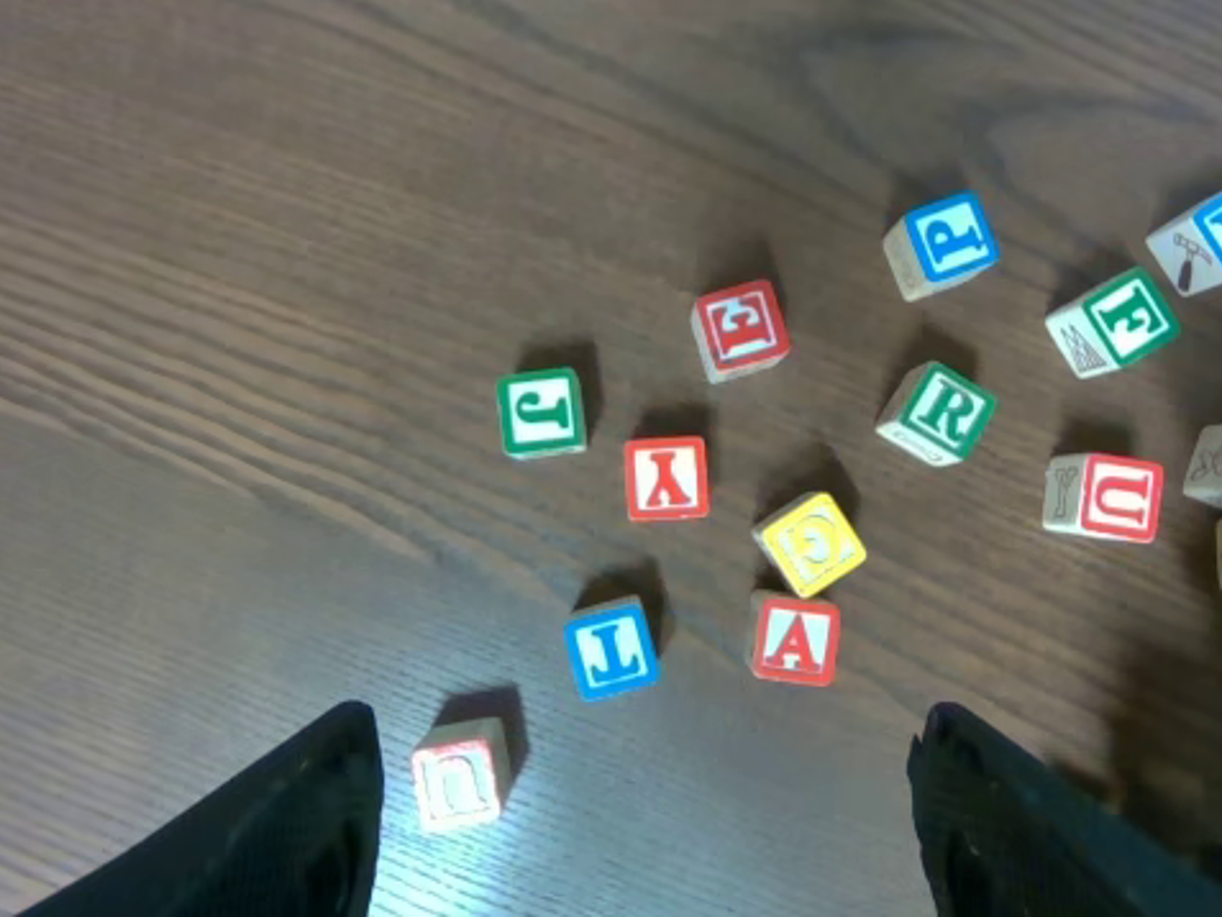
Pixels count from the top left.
For the blue-lettered cube at <611, 636> to have a larger x coordinate than the yellow cube at <808, 541>, which way must the x-axis increase across the image: left or right? left
Sorting the image centre and the yellow cube at <808, 541> by x descending, which comes first, the object or the centre? the object
